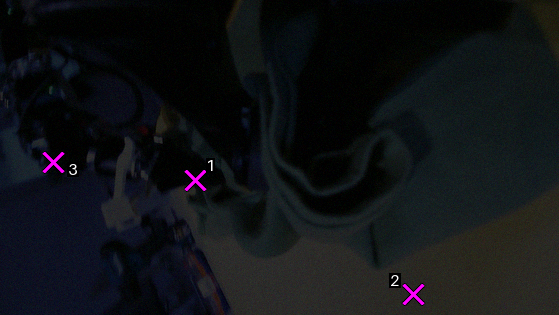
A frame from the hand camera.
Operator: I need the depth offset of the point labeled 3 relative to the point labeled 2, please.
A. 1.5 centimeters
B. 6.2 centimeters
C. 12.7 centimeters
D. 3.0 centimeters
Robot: C
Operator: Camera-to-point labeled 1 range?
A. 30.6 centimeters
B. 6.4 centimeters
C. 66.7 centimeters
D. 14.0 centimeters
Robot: A
